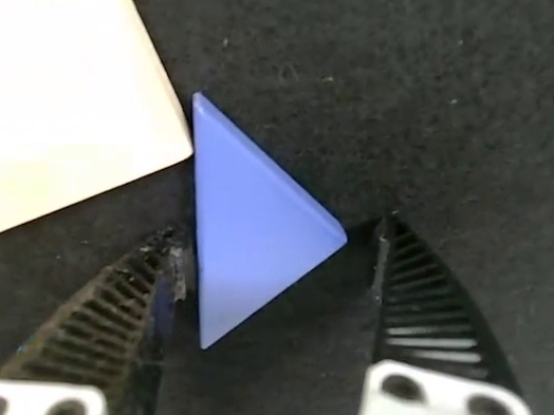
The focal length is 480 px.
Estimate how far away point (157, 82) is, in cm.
10.3
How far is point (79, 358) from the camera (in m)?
0.084
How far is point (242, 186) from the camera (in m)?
0.109
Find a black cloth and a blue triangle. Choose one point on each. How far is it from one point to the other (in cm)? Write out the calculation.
Black cloth: at (390, 56), depth ≈ 10.6 cm
Blue triangle: at (263, 232), depth ≈ 11.3 cm
Gap in the image plane ≈ 4.8 cm
Depth gap = 11.3 - 10.6 = 0.7 cm
Straight-line distance = √(gap in the image plane² + depth gap²) = √(4.8² + 0.7²) = 4.9 cm
